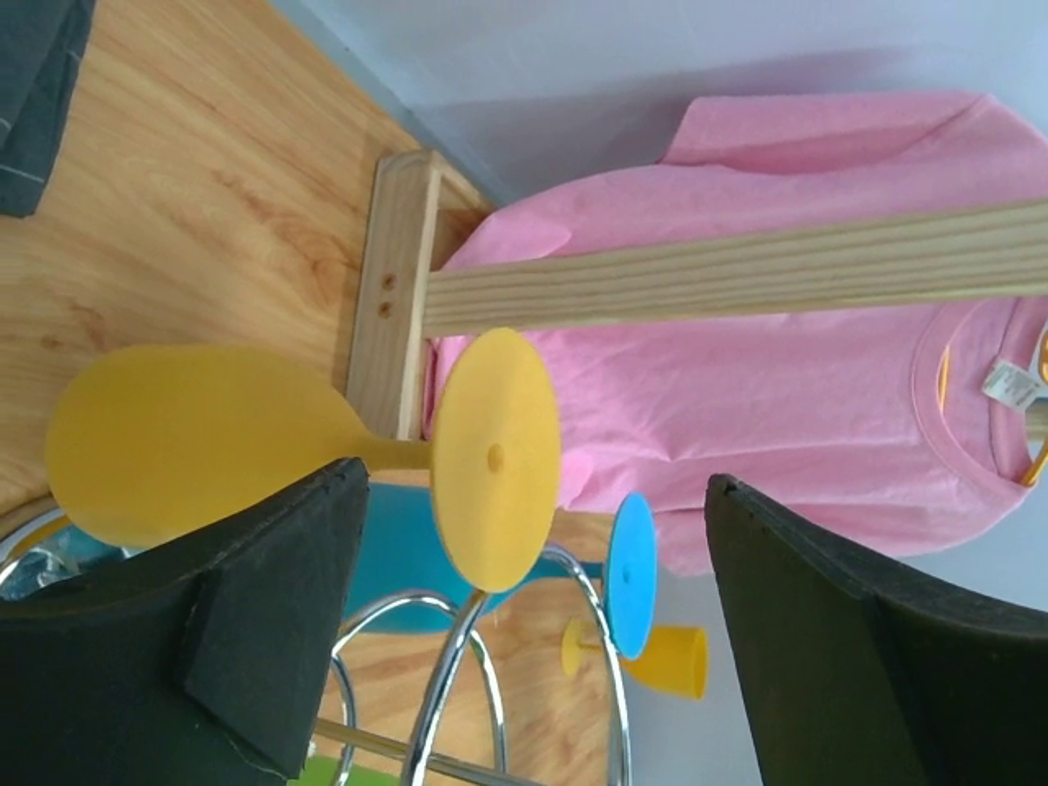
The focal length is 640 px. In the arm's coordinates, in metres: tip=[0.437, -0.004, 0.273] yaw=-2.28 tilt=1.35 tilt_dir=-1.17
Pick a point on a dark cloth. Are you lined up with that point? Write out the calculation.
Dark cloth: at (41, 31)
Where the gripper would land if lowered straight down: (203, 481)
Offset right in the picture ≈ -0.022 m
Offset up in the picture ≈ 0.187 m
Picture right, in the arm's axes = (cos(yaw), sin(yaw)) = (cos(-2.28), sin(-2.28)) = (-0.651, -0.759)
Picture up, in the arm's axes = (-sin(yaw), cos(yaw)) = (0.759, -0.651)
Move = offset right · picture right + offset up · picture up = -0.022 · (-0.651, -0.759) + 0.187 · (0.759, -0.651) = (0.156, -0.105) m
Goal = tip + move = (0.437, -0.004) + (0.156, -0.105) = (0.593, -0.109) m
Length of the move = √(0.156² + (-0.105)²) = 0.188 m
Lined up (within 0.02 m)? 0.188 ≥ 0.02, so no
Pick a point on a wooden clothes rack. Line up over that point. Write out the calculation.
Wooden clothes rack: at (962, 254)
Where the gripper would land if lowered straight down: (203, 481)
Offset right in the picture ≈ 0.239 m
Offset up in the picture ≈ 0.131 m
Picture right, in the arm's axes = (cos(yaw), sin(yaw)) = (cos(-2.28), sin(-2.28)) = (-0.651, -0.759)
Picture up, in the arm's axes = (-sin(yaw), cos(yaw)) = (0.759, -0.651)
Move = offset right · picture right + offset up · picture up = 0.239 · (-0.651, -0.759) + 0.131 · (0.759, -0.651) = (-0.056, -0.267) m
Goal = tip + move = (0.437, -0.004) + (-0.056, -0.267) = (0.381, -0.271) m
Length of the move = √((-0.056)² + (-0.267)²) = 0.273 m
Already lined up (within 0.02 m)? 0.273 ≥ 0.02, so no
